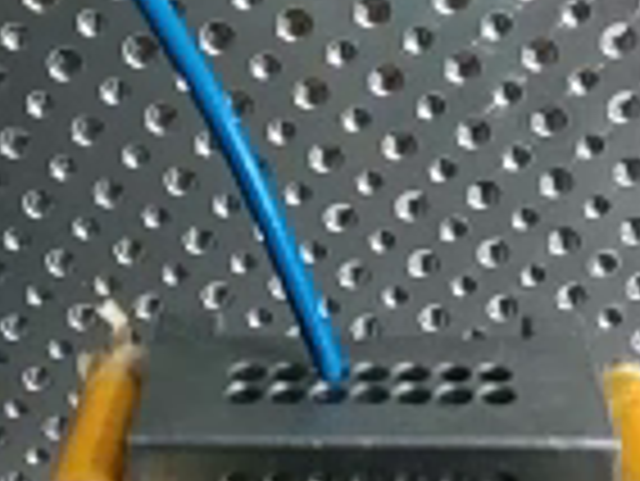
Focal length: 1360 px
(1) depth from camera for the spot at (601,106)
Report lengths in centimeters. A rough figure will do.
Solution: 36
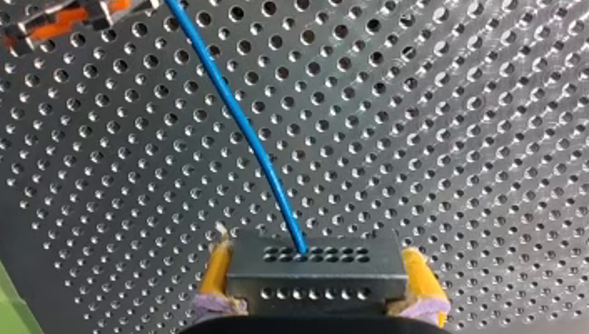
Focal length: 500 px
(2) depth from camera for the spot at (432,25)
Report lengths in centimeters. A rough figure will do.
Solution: 30
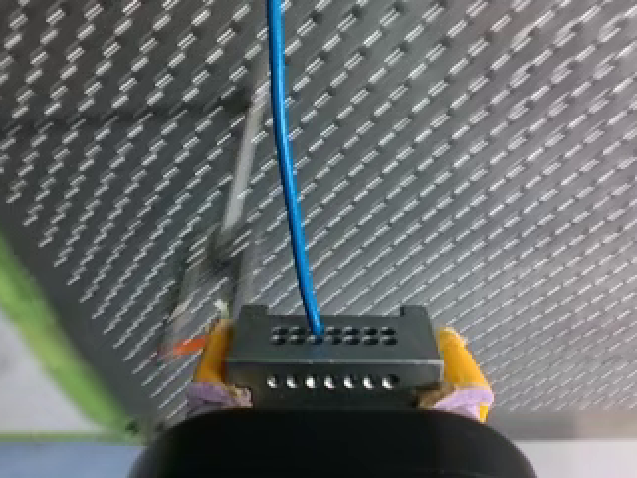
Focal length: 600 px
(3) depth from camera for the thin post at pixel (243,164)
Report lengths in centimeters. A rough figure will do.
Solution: 28
